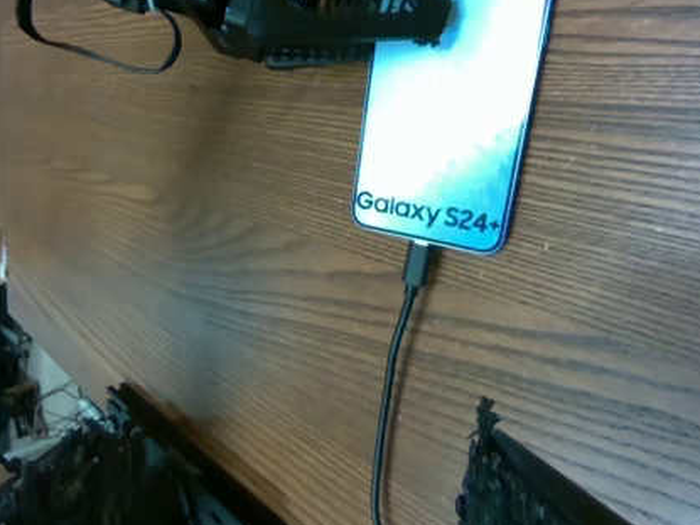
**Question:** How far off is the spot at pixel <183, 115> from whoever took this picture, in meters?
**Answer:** 0.418 meters

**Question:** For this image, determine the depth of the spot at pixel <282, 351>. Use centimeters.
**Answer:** 36.7 centimeters

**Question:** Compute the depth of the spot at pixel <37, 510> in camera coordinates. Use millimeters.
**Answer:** 62 millimeters

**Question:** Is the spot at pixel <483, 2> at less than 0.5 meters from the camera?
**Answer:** yes

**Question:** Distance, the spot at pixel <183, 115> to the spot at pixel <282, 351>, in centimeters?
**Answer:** 20.2 centimeters

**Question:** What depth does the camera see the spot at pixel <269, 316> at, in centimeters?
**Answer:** 37.1 centimeters

